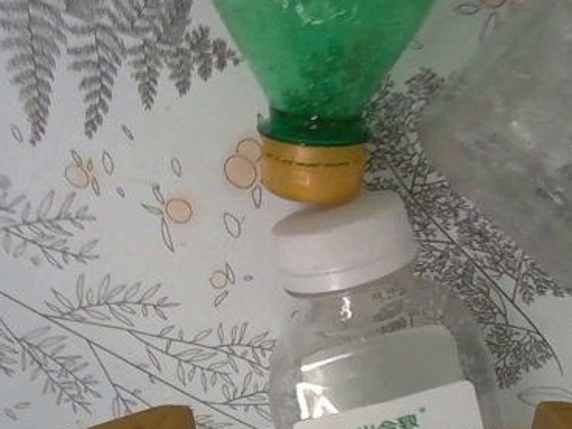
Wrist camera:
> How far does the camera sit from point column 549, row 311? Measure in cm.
20
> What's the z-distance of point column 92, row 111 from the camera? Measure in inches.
8
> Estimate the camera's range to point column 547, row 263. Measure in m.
0.17
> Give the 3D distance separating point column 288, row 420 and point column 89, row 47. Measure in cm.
13
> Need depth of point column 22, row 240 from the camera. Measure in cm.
21
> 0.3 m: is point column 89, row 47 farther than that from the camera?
nope
